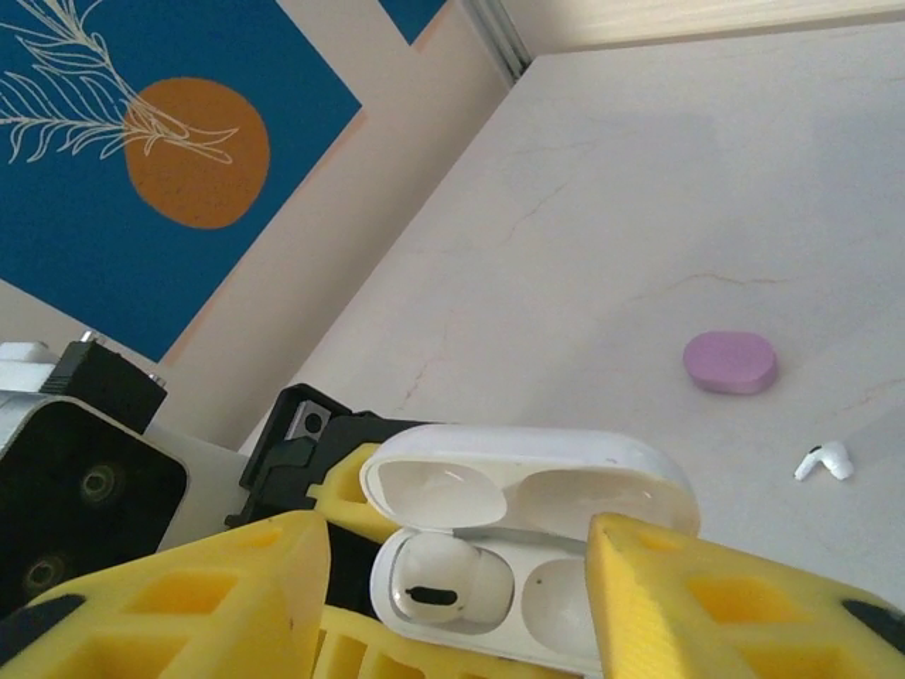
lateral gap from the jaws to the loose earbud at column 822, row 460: Right 23 cm.
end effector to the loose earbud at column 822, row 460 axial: 20 cm.
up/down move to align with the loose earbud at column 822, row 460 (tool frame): Down 15 cm.
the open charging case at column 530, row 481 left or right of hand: Right.
